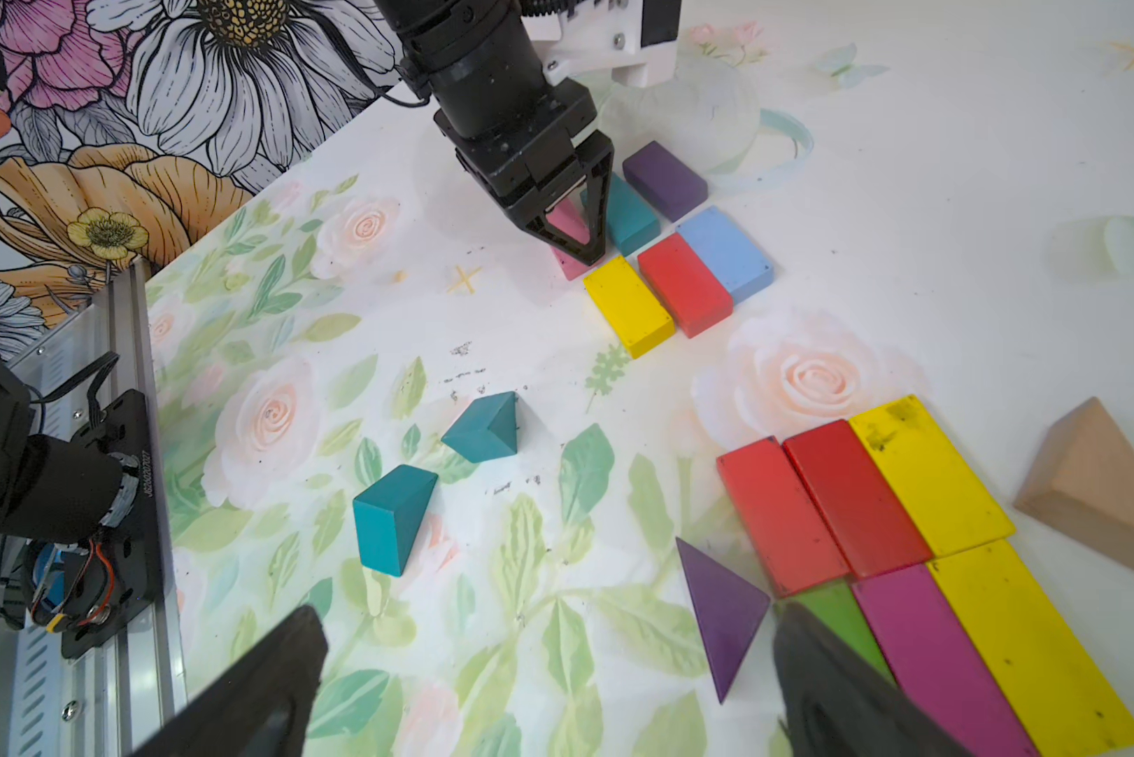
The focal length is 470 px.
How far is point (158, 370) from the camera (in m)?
0.434
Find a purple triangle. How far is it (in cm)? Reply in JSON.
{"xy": [725, 608], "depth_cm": 18.6}
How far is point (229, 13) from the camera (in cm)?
46.5
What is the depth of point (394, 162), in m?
0.466
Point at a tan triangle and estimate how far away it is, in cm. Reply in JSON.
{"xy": [1102, 499], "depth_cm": 16.6}
